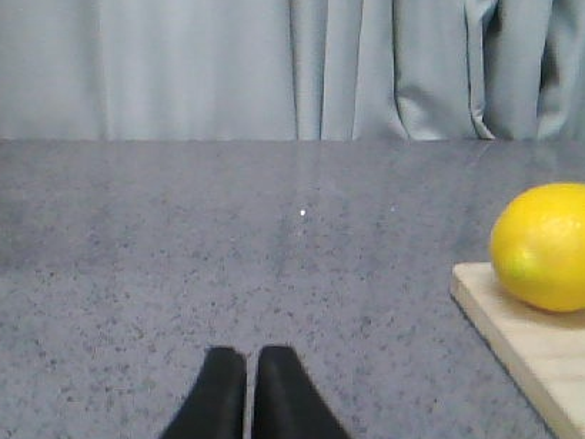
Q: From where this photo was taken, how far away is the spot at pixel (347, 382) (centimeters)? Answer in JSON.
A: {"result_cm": 34.2}
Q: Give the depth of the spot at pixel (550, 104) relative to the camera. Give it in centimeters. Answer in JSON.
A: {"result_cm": 73.8}
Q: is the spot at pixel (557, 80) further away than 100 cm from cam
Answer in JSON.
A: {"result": false}
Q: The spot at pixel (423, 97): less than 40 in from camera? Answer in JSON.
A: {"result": true}
